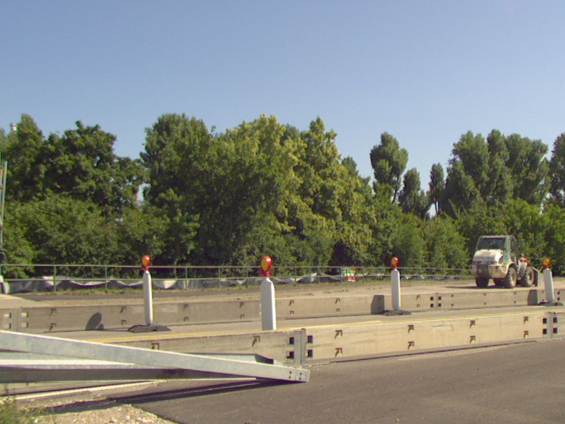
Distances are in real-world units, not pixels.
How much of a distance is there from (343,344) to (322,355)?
397 mm

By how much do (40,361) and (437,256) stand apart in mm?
46738

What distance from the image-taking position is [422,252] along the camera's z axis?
48.1 m

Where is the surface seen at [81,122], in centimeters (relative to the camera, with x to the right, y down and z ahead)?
(-1041, -442, 3370)

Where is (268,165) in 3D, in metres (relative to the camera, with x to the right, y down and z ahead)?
(-0.68, -2.08, 30.46)

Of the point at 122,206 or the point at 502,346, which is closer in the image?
the point at 502,346

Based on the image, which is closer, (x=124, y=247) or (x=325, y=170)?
(x=124, y=247)

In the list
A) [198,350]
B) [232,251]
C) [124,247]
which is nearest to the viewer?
[198,350]

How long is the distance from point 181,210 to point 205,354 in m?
24.0

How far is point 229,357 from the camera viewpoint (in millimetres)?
7643

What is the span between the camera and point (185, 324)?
14.6 meters

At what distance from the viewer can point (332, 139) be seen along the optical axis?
143ft

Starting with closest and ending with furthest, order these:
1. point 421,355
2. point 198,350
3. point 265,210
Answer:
point 198,350, point 421,355, point 265,210

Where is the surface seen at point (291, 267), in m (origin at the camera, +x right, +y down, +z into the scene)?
(0.49, 2.95, 35.53)

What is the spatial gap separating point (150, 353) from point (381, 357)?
15.0ft

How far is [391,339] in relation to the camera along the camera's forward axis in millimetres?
10196

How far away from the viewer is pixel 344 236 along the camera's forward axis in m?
40.8

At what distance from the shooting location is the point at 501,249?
3270 centimetres

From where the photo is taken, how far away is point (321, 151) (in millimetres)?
41832

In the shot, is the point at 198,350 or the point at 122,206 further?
the point at 122,206

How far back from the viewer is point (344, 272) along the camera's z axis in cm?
3831

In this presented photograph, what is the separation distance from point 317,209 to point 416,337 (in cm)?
3063

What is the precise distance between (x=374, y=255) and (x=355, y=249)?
3.34m
